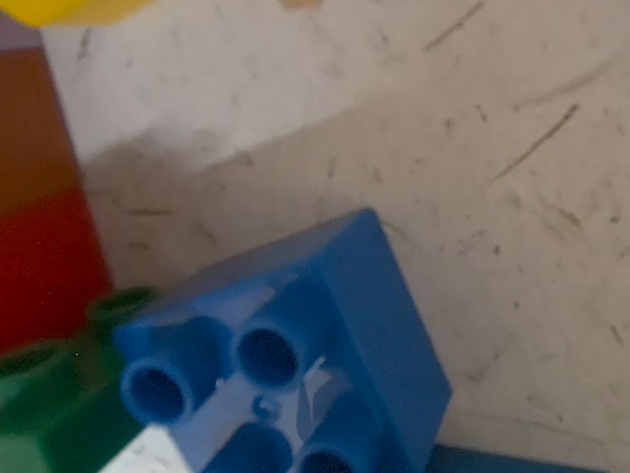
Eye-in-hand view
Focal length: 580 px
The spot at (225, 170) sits 0.098 metres from the camera.
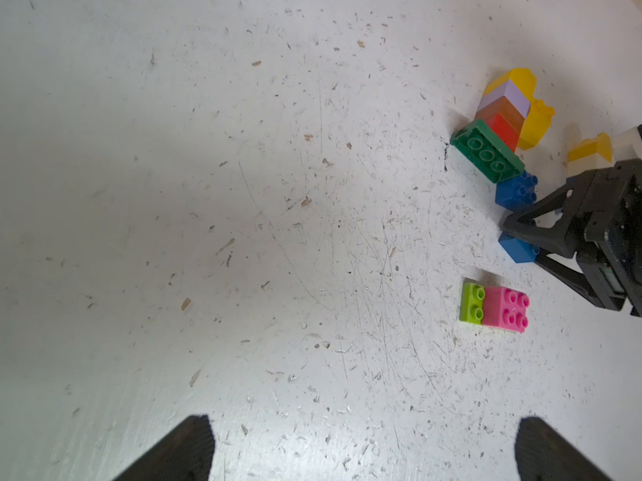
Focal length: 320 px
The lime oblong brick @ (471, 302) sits 0.255 metres from the camera.
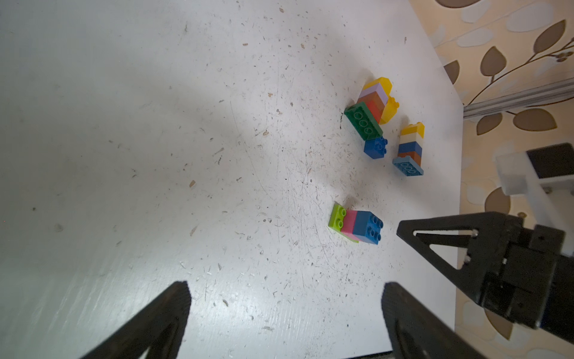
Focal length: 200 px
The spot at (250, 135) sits 0.215 metres from the camera.
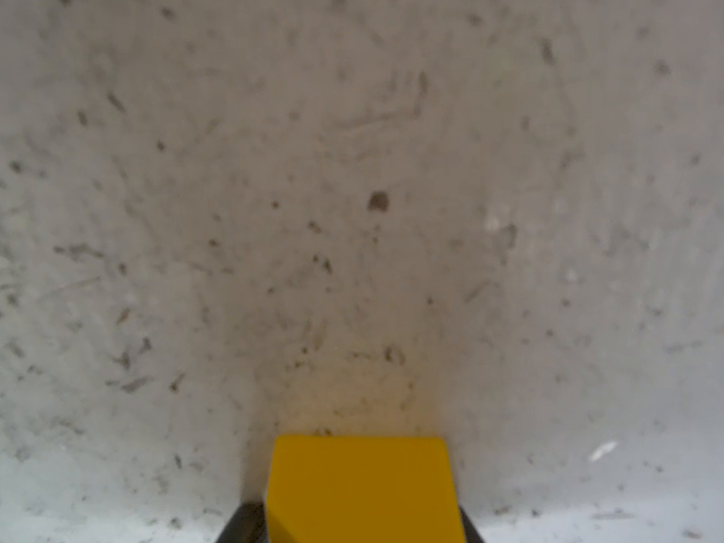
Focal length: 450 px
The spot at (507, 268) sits 0.065 metres from the camera.
